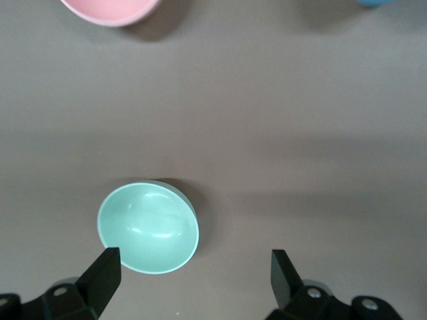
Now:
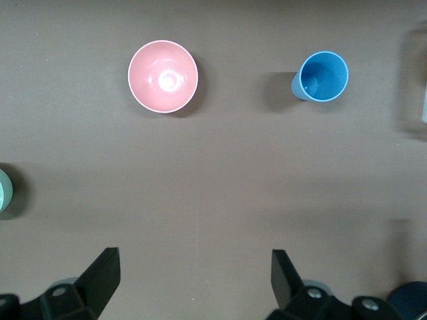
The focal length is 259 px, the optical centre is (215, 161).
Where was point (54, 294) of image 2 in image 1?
on the gripper
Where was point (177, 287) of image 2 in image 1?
[154, 298]
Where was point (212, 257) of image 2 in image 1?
[203, 262]
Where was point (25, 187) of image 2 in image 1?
out of view
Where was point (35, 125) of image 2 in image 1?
out of view
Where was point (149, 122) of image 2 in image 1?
[98, 49]
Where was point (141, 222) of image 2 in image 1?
[97, 209]
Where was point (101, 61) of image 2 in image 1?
out of view
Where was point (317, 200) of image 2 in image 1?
[372, 185]
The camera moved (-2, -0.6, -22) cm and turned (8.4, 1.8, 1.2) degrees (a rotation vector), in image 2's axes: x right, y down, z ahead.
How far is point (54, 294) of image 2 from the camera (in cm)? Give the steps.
In image 1: it moves with the camera, so can't triangulate
Depth by eye ≈ 10.3 cm
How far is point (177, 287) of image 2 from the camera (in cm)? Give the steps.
In image 1: (154, 298)
Lens distortion: small
Corrected for the turn = (154, 298) rotated by (-8.4, -1.8, -1.2) degrees = (143, 354)
Parallax in y = 354 - 287 = 67 px
Pixels from centre = 354 - 161 = 193 px
Depth = (focal length * move down - pixels from centre * move ahead) / parallax = (259 * (-0.6) - 193 * (-22)) / 67 = (-155.4 - (-4246)) / 67 = 4090.6 / 67 = 61.1 cm
